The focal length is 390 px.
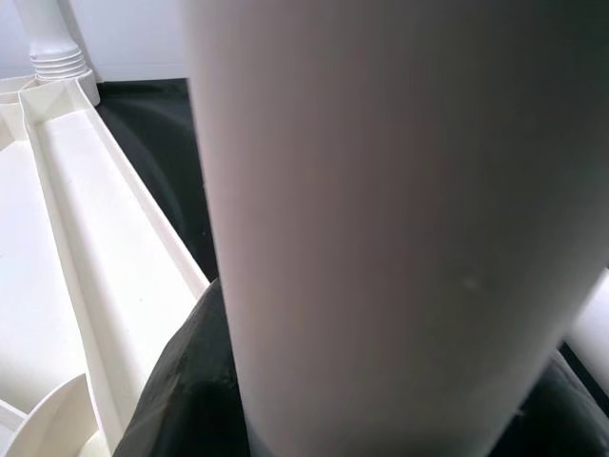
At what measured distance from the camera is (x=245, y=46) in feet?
0.163

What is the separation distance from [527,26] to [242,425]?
0.230 feet

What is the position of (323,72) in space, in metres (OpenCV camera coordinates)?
(0.002, -0.019, 0.048)

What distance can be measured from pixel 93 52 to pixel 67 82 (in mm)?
48

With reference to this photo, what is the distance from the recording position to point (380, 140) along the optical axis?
49 mm

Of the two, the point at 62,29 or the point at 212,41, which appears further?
the point at 62,29

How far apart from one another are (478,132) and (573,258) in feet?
0.100

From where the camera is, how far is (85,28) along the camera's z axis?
0.453 m

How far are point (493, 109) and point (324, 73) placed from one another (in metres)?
0.022

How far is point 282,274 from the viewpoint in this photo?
2.34 inches

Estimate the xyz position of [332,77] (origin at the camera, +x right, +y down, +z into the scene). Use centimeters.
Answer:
(0.3, -1.8, 4.8)

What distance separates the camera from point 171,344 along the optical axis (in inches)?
2.68

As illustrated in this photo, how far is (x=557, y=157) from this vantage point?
5.1 cm

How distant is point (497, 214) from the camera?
0.053 metres

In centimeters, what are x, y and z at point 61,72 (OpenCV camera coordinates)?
(-29.2, -18.1, 46.0)

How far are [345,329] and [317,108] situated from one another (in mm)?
33

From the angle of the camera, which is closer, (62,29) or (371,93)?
(371,93)

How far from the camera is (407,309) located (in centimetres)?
5.8

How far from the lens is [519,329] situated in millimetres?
64
